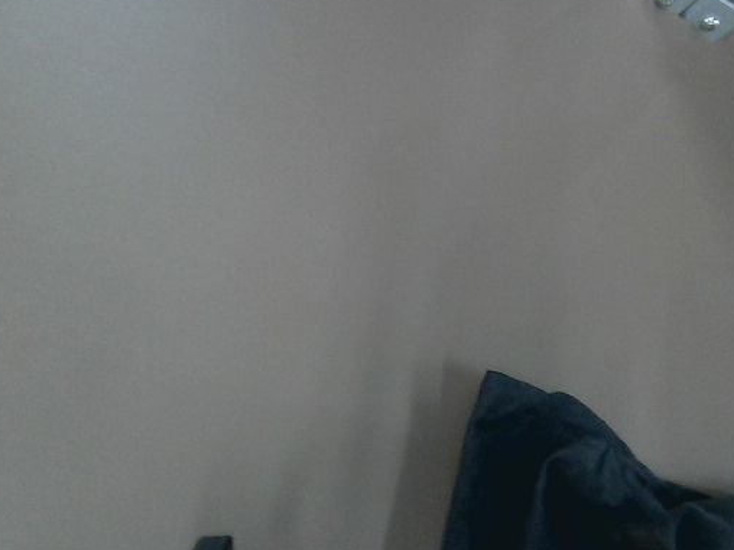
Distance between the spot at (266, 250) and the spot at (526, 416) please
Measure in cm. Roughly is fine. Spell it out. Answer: eleven centimetres
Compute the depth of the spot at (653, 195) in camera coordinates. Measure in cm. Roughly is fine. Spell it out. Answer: twenty-nine centimetres
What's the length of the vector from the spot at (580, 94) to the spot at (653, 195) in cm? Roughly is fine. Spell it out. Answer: five centimetres
